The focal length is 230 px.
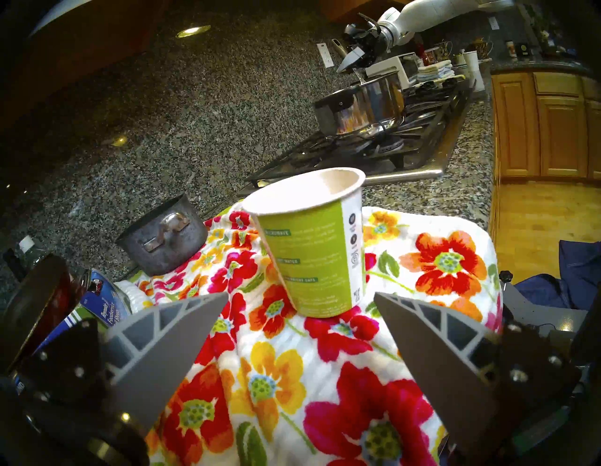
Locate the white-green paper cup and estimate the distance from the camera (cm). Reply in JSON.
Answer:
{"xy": [311, 240], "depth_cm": 13.4}

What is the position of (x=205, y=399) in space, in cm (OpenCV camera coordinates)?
(-7.1, 12.4, 15.3)

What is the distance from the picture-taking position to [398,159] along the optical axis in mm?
343

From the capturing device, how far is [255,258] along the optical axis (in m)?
0.296

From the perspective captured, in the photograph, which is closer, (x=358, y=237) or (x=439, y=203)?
(x=358, y=237)

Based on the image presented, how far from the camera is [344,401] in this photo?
4.79 inches

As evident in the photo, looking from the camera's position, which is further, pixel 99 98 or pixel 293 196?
pixel 99 98

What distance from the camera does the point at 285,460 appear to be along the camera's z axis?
0.103 m

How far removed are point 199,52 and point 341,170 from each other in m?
0.693

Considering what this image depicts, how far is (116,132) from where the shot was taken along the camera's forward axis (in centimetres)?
46.0

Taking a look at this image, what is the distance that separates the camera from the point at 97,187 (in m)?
0.445

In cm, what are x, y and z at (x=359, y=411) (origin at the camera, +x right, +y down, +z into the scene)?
(3.3, 9.8, 11.4)

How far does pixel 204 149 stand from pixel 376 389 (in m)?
0.671

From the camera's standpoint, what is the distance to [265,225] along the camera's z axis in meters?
0.138

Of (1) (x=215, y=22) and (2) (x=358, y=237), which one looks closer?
(2) (x=358, y=237)

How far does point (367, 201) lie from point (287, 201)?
0.547ft

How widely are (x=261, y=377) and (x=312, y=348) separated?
0.042 metres

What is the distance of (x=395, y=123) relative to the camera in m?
0.446
